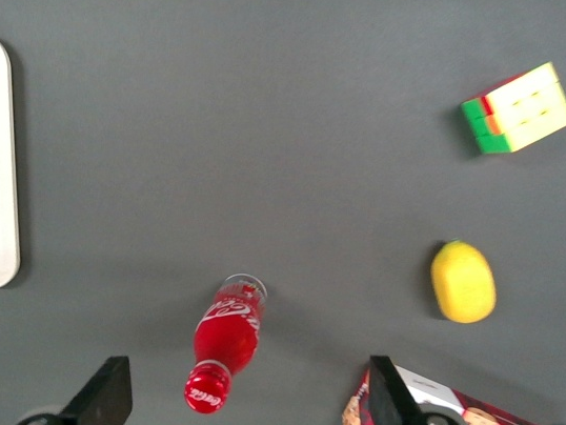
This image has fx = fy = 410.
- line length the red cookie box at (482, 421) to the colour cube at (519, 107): 311 mm
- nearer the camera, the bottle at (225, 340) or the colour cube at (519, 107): the bottle
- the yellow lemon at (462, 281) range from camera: 386 mm
